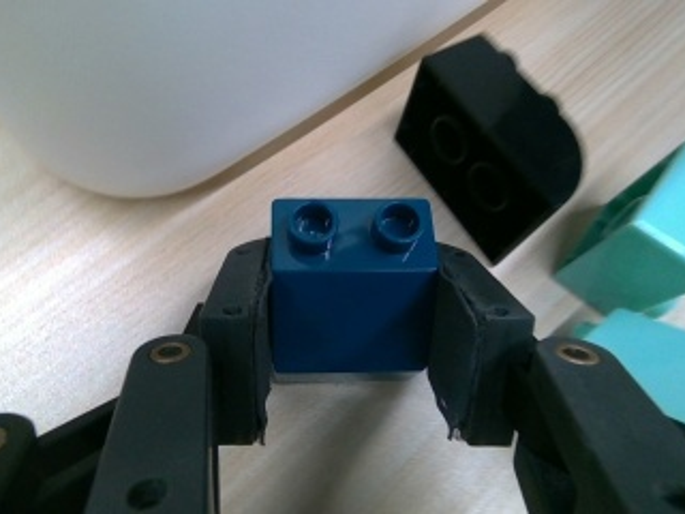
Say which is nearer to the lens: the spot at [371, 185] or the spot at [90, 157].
spot at [90, 157]
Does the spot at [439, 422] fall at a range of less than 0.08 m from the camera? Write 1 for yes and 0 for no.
0
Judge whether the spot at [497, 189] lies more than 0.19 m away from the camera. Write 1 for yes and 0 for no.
0
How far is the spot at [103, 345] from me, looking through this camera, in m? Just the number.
0.106
